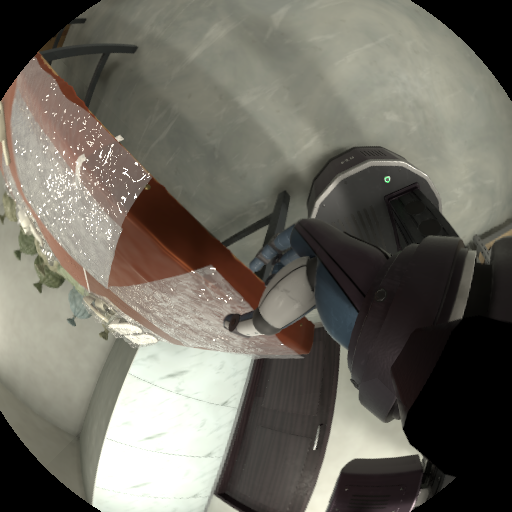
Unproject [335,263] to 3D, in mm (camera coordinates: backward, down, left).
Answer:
(-63, 3, -30)

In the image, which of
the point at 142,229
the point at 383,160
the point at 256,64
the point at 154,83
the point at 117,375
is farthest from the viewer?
the point at 117,375

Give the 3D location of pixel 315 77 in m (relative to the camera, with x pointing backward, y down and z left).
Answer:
(-0.369, -0.603, -0.201)

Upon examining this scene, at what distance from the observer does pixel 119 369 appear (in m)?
0.99

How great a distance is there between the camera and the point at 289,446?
33.09 inches

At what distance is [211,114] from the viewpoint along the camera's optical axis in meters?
0.54

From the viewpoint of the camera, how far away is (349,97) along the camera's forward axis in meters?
0.39

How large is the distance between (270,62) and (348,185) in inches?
20.36

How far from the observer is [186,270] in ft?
0.64

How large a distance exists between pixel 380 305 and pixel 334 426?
4.787ft

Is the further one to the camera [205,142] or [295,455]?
[295,455]

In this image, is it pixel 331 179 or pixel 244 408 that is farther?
pixel 244 408

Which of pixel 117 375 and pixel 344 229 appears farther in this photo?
pixel 117 375

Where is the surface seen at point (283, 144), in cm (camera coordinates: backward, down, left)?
(-59.0, -42.5, -10.5)

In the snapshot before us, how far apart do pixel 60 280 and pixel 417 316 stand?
2.87m

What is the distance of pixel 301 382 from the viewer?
126.4 centimetres

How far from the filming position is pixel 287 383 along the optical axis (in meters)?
1.34

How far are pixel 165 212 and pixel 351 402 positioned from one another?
145.4cm

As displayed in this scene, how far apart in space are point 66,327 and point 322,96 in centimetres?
338.3

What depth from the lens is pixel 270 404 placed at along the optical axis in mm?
1259

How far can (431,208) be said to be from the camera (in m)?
0.27

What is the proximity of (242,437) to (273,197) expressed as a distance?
2.04 meters

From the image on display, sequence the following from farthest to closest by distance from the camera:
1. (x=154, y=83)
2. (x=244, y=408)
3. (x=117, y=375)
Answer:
(x=244, y=408)
(x=117, y=375)
(x=154, y=83)
